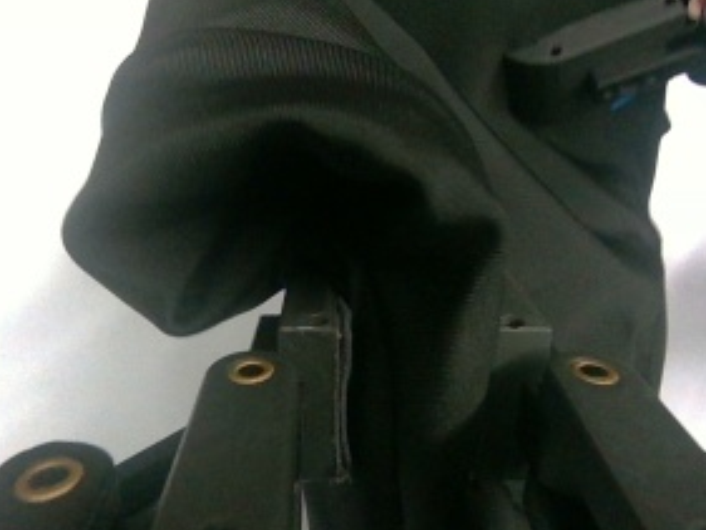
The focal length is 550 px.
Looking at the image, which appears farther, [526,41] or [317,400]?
[526,41]

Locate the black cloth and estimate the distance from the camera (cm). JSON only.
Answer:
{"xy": [410, 219], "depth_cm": 8.0}

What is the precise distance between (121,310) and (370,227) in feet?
0.599

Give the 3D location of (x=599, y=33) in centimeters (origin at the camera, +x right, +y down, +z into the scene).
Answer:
(5.6, -5.3, 12.5)

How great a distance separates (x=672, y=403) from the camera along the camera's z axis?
0.300 meters

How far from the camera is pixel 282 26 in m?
0.084

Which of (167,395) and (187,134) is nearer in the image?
(187,134)

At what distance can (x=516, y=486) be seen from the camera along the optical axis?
8.3 cm

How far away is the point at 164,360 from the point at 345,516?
16.1cm

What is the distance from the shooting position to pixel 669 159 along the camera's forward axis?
1.297 ft

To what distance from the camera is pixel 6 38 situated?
0.934 ft

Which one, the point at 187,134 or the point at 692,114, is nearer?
the point at 187,134

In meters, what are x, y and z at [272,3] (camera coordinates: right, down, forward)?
(-0.013, -0.042, 0.086)

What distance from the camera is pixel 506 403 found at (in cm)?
8.2

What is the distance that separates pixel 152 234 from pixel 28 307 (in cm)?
16.9

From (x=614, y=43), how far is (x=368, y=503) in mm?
113

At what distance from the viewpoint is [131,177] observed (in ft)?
0.280

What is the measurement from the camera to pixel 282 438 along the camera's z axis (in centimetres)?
6.2
